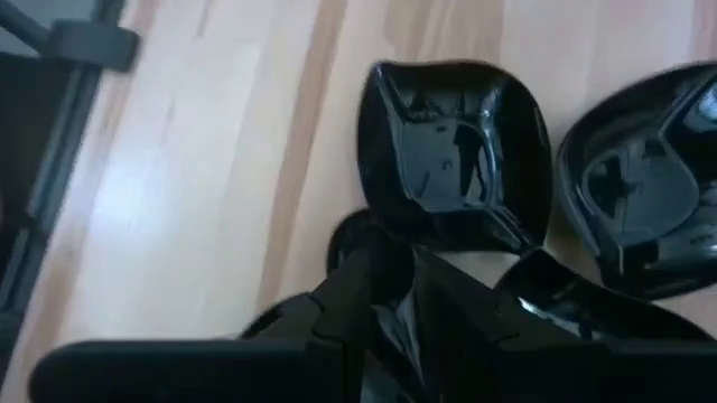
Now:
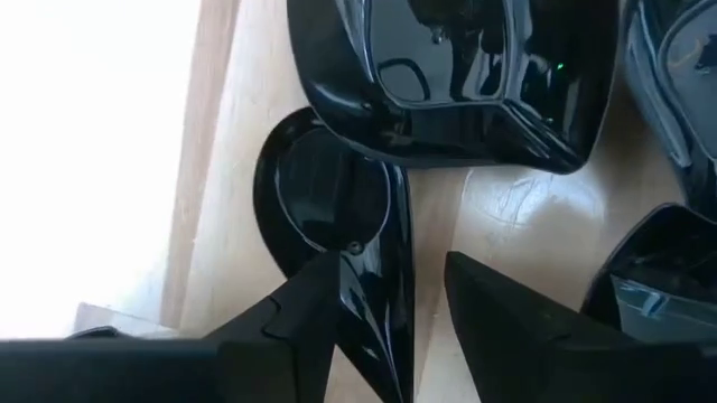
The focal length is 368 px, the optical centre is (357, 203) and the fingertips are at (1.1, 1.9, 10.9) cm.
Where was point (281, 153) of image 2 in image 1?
[345, 241]
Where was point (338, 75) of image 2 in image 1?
[388, 188]
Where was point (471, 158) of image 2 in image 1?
[469, 245]
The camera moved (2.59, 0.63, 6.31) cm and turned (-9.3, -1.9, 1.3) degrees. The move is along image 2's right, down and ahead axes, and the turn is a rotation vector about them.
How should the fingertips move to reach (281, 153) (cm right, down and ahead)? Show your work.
Match in image 1: (345, 241)
Lens distortion: small
Corrected for the turn = (345, 241) rotated by (9.3, 1.9, -1.3) degrees = (357, 181)
Disparity in x = 357 - 281 = 76 px
Pixels from centre = 357 - 357 = 0 px
Depth = (focal length * move right - pixels from centre * move ahead) / disparity = (368 * 2.59 - 0 * 6.31) / 76 = (953.12 - 0) / 76 = 953.12 / 76 = 12.5 cm
Right of the camera = (x - centre x) * depth / focal length = (281 - 357) * 12.5 / 368 = -2.6 cm
Down from the camera = (y - centre y) * depth / focal length = (153 - 203) * 12.5 / 368 = -1.7 cm
From the fingertips = (right, down, depth) - fingertips = (-2.6, -1.7, 12.5) - (1.1, 1.9, 10.9) = (-3.7, -3.6, 1.6) cm
Between the fingers? no
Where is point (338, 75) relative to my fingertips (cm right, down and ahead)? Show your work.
Match in image 1: (388, 188)
Lens distortion: small
Corrected for the turn = (388, 188) rotated by (9.3, 1.9, -1.3) degrees = (400, 126)
Disparity in x = 400 - 338 = 62 px
Pixels from centre = 400 - 357 = 43 px
Depth = (focal length * move right - pixels from centre * move ahead) / disparity = (368 * 2.59 - 43 * 6.31) / 62 = (953.12 - 271.33) / 62 = 681.79 / 62 = 11.0 cm
Right of the camera = (x - centre x) * depth / focal length = (338 - 357) * 11.0 / 368 = -0.6 cm
Down from the camera = (y - centre y) * depth / focal length = (75 - 203) * 11.0 / 368 = -3.8 cm
From the fingertips = (right, down, depth) - fingertips = (-0.6, -3.8, 11.0) - (1.1, 1.9, 10.9) = (-1.7, -5.7, 0.1) cm
Between the fingers? no
